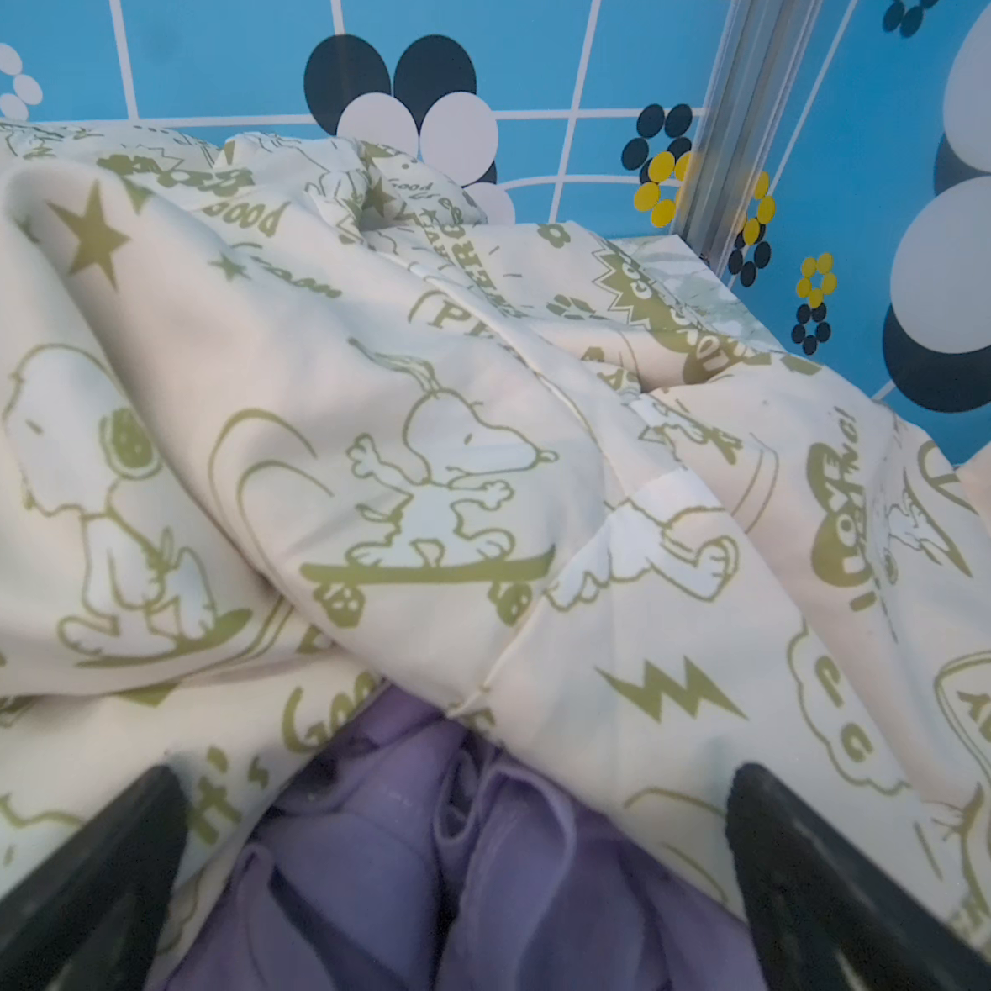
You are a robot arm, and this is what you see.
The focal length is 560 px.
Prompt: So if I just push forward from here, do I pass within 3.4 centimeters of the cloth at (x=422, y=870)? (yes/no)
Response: yes

